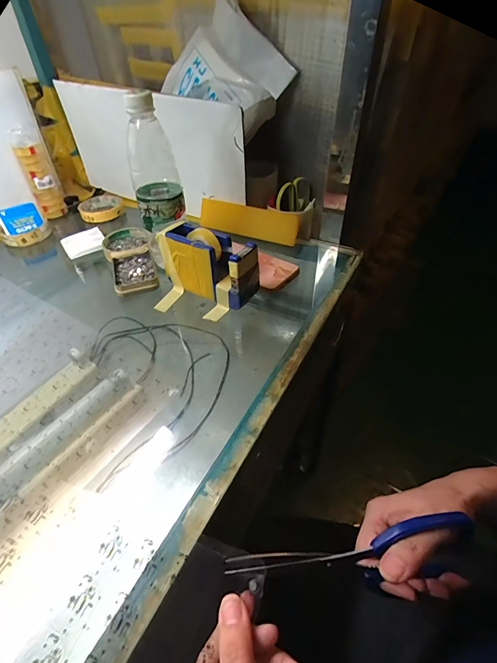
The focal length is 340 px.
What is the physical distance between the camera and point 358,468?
112.4cm

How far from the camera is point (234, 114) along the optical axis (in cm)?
50.2

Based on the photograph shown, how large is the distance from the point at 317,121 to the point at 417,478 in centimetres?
106.6

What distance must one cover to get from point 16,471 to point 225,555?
0.203m

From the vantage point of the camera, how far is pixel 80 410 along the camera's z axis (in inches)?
13.68

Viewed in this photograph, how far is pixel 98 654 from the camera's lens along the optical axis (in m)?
0.212

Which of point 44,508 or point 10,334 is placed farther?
point 10,334

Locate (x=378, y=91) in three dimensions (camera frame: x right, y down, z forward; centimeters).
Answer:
(17.7, -32.7, 46.5)

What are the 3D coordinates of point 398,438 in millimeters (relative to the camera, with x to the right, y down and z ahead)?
(501, 356, 1143)

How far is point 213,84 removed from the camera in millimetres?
574

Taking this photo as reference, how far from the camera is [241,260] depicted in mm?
406

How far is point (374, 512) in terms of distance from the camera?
29.1 cm

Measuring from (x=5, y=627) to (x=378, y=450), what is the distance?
1.114 m

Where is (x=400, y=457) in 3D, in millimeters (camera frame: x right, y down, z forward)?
(498, 413, 1122)

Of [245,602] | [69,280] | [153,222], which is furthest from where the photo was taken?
[69,280]

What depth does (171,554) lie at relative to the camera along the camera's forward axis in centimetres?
25.3

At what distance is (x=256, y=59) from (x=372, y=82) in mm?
225

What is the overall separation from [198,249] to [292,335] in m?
0.308

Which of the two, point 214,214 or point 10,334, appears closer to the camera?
point 10,334

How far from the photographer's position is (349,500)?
1067 millimetres

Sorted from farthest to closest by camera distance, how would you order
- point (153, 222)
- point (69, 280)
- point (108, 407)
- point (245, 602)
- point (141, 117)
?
point (69, 280) > point (153, 222) > point (141, 117) > point (108, 407) > point (245, 602)

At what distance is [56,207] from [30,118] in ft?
0.529

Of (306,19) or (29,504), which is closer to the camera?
(29,504)
